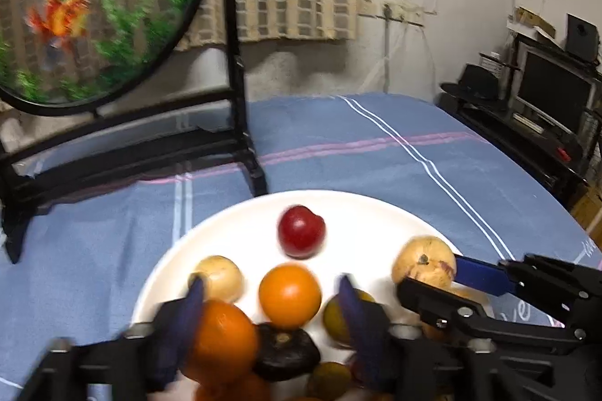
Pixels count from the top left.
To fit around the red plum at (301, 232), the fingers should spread 40 mm.
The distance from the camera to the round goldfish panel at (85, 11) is 186 mm.
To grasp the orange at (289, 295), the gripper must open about 36 mm.
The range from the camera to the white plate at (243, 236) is 237 mm.
